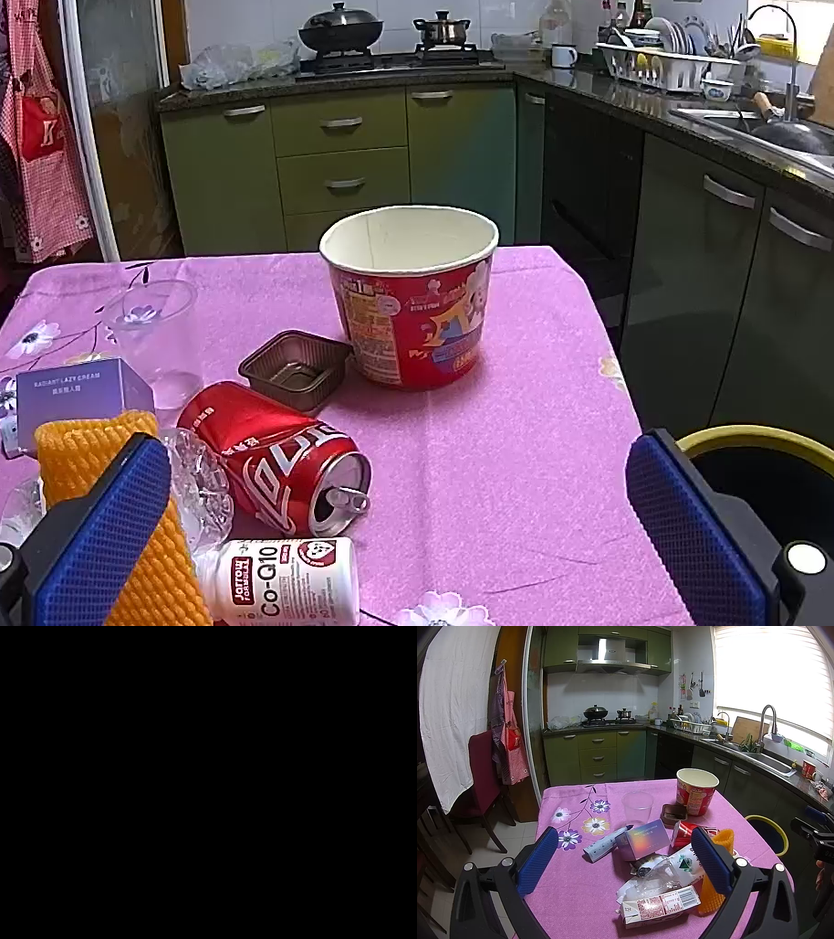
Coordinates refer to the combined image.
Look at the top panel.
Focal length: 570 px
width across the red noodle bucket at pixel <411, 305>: 10.8 cm
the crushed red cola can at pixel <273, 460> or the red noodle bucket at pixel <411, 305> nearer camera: the crushed red cola can
